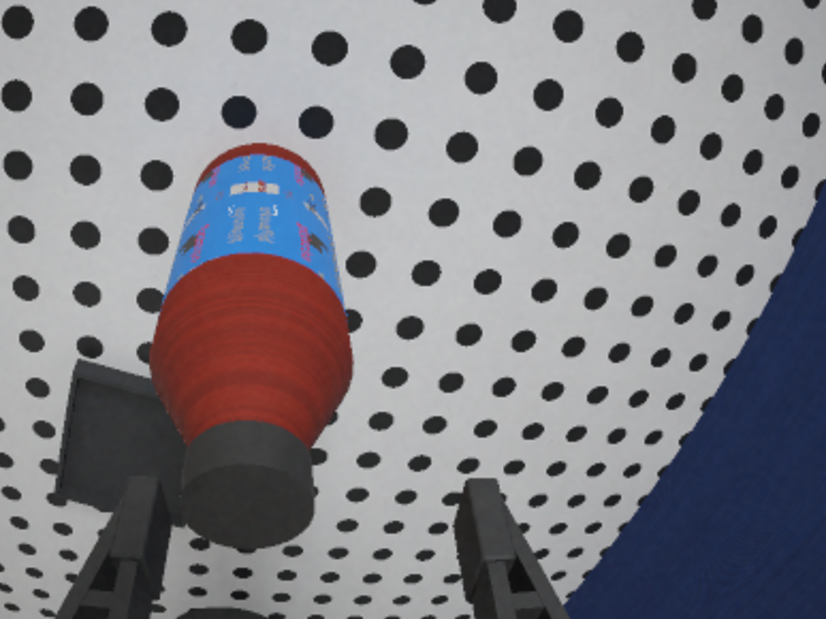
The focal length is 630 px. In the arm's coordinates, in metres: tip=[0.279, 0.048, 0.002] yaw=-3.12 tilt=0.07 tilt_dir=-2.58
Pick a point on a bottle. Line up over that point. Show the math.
Bottle: pixel (252, 346)
Where the gripper would land: (306, 410)
Error right in the picture ≈ -0.013 m
Error up in the picture ≈ 0.012 m
Picture right, in the arm's axes = (cos(yaw), sin(yaw)) = (cos(-3.12), sin(-3.12)) = (-1.000, -0.022)
Picture up, in the arm's axes = (-sin(yaw), cos(yaw)) = (0.022, -1.000)
Move = error right × picture right + error up × picture up = -0.013 × (-1.000, -0.022) + 0.012 × (0.022, -1.000) = (0.013, -0.012) m
Goal = tip + move = (0.279, 0.048) + (0.013, -0.012) = (0.292, 0.036) m
Length of the move = √(0.013² + (-0.012)²) = 0.018 m
Lined up before the move (within 0.02 m)? 0.018 < 0.02, so yes
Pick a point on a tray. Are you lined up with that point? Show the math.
Tray: pixel (116, 438)
Where the gripper would land: (306, 410)
Error right in the picture ≈ -0.099 m
Error up in the picture ≈ -0.140 m
Picture right, in the arm's axes = (cos(yaw), sin(yaw)) = (cos(-3.12), sin(-3.12)) = (-1.000, -0.022)
Picture up, in the arm's axes = (-sin(yaw), cos(yaw)) = (0.022, -1.000)
Move = error right × picture right + error up × picture up = -0.099 × (-1.000, -0.022) + (-0.140) × (0.022, -1.000) = (0.096, 0.142) m
Goal = tip + move = (0.279, 0.048) + (0.096, 0.142) = (0.375, 0.190) m
Length of the move = √(0.096² + 0.142²) = 0.171 m
Lined up (within 0.02 m)? 0.171 ≥ 0.02, so no
